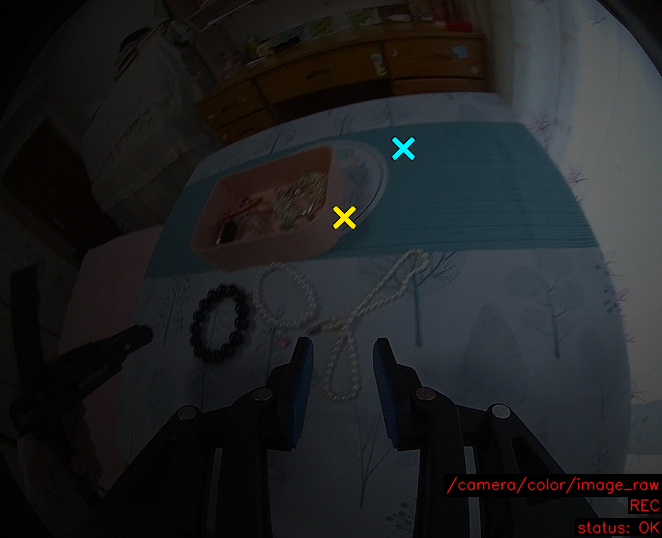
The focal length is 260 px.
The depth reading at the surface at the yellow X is 268 mm.
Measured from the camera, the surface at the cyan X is 294 mm away.
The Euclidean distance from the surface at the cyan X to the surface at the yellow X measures 134 mm.
